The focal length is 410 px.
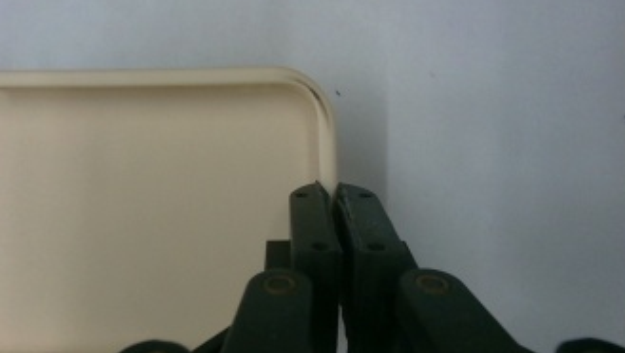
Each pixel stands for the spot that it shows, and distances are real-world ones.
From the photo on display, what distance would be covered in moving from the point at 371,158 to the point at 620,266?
76mm

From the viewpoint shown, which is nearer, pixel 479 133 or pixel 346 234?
pixel 346 234

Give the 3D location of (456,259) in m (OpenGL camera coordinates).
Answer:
(0.044, -0.025, -0.126)

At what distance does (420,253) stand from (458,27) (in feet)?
0.232

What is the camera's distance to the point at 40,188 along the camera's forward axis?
5.01 inches

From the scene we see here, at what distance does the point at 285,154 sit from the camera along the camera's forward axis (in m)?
0.113

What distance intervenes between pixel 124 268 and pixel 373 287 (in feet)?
0.291

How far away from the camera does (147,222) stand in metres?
0.124

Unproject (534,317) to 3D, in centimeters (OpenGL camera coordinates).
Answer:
(6.5, -4.1, -12.1)

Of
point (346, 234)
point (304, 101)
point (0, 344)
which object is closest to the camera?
point (346, 234)

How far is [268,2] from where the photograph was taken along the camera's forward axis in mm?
144

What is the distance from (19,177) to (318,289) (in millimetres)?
110

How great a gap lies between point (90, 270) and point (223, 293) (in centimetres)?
4.5

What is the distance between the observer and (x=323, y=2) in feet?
0.459

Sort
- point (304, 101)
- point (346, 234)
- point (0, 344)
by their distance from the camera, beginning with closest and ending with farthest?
point (346, 234) → point (304, 101) → point (0, 344)

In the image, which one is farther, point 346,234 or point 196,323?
point 196,323

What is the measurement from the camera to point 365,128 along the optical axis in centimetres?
13.4

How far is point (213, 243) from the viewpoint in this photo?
122mm

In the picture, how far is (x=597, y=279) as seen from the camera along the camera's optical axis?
0.118m

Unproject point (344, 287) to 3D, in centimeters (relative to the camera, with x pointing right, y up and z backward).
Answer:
(0.6, -2.2, -8.2)

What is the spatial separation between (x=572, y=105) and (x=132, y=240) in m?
0.137

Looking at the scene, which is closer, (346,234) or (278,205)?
(346,234)

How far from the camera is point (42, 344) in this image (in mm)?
135
